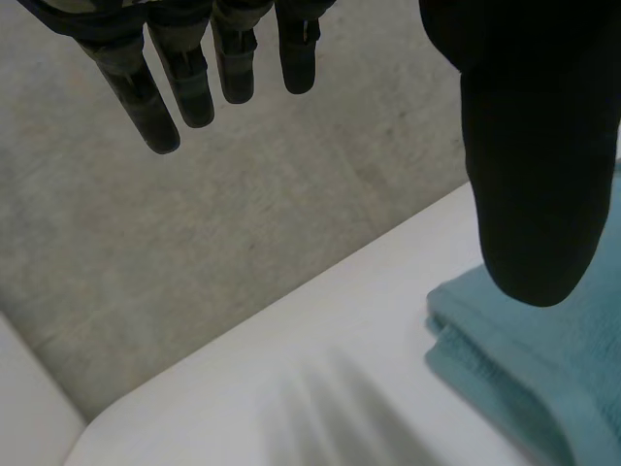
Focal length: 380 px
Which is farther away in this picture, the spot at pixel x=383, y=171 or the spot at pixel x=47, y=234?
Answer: The spot at pixel x=383, y=171.
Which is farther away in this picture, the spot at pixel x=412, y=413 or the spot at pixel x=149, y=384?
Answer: The spot at pixel x=149, y=384.
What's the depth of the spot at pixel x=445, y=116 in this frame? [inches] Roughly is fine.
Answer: 27 inches.
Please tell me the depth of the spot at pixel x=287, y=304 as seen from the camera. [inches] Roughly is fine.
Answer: 24 inches.
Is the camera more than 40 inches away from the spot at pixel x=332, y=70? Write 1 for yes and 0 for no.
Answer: 0
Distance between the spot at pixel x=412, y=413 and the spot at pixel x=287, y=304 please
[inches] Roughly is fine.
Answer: 13 inches.
